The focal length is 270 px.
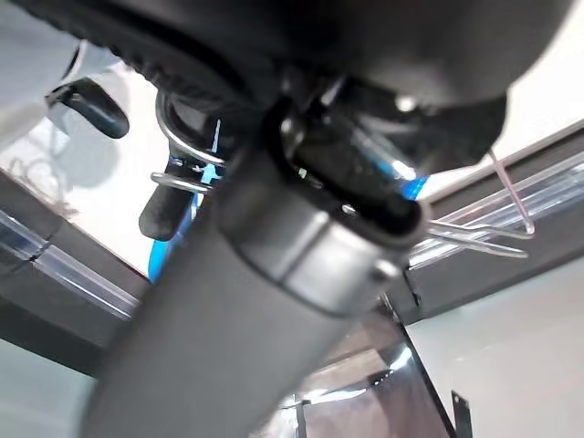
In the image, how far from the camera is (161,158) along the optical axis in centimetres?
53.5

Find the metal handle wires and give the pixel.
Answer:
(195,152)

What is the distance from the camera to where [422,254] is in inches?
24.27

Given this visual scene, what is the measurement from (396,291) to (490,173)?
364mm

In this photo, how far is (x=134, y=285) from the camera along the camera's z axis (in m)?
0.683

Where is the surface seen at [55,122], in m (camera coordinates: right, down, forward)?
(-0.411, -0.189, 0.467)

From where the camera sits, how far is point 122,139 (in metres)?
0.503

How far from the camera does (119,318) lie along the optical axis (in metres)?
0.629

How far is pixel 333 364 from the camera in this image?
90.4 cm

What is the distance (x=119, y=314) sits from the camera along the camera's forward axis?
24.92 inches

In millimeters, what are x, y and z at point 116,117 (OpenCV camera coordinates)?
(-310, -200, 476)

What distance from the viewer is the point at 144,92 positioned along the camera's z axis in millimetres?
466
